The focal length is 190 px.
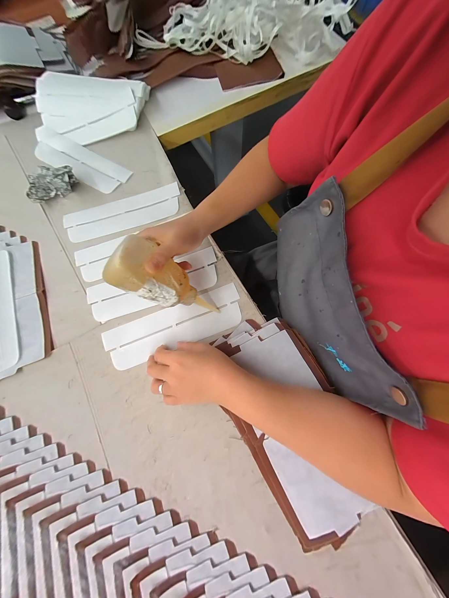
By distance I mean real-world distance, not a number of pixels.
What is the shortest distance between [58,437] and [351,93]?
517 millimetres

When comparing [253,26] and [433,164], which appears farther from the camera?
[253,26]

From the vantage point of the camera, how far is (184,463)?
0.261 meters

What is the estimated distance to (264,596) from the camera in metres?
0.223

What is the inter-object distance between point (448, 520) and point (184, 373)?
26.0 cm

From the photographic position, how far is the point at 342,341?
19.0cm

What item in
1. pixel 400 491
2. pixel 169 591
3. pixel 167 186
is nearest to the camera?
pixel 400 491

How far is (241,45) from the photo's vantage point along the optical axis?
0.432m

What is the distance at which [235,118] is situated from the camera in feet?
1.537

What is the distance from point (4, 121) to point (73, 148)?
8.03 inches

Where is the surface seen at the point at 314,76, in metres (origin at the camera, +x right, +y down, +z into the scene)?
(0.220, -0.543, 0.464)

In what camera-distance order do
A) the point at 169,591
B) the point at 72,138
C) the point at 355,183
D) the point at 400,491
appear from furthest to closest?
1. the point at 72,138
2. the point at 169,591
3. the point at 400,491
4. the point at 355,183

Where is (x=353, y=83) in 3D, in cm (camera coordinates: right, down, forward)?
(10.4, -17.4, 15.4)

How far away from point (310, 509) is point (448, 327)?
0.859ft

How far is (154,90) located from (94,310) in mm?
522

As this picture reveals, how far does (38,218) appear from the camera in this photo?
14.71 inches

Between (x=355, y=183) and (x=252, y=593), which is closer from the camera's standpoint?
(x=355, y=183)

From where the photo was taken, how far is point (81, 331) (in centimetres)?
31.1

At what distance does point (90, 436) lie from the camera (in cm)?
27.5

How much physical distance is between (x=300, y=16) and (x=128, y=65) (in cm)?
38.8

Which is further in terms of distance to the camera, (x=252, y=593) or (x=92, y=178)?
(x=92, y=178)

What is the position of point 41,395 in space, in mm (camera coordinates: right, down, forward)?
(-278, 146, 290)

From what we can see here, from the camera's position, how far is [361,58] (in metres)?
0.146
